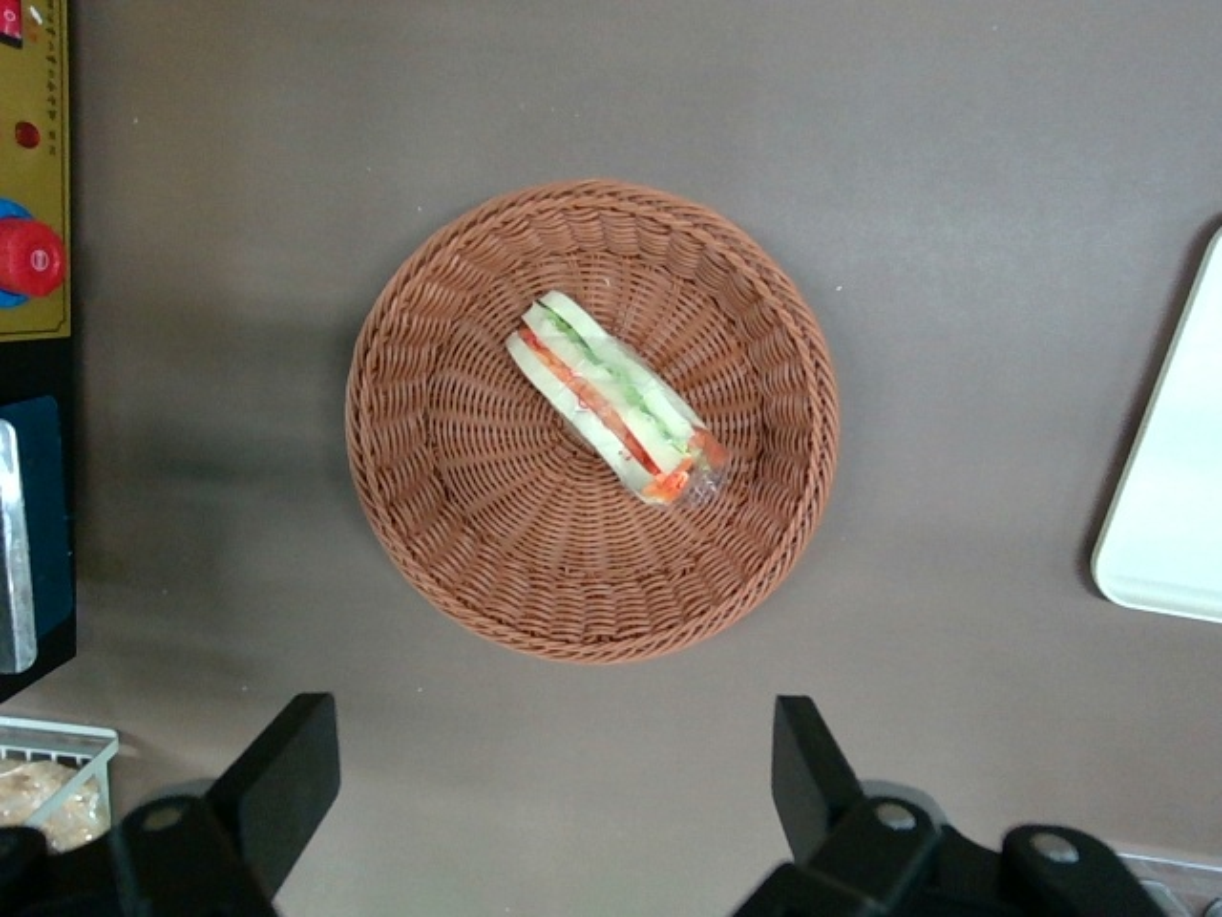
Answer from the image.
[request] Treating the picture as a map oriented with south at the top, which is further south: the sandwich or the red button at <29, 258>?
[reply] the red button
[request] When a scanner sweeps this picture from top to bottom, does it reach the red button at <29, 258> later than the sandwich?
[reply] no
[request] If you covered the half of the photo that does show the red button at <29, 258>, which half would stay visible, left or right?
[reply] right
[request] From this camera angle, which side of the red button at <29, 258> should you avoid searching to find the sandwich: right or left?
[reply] left
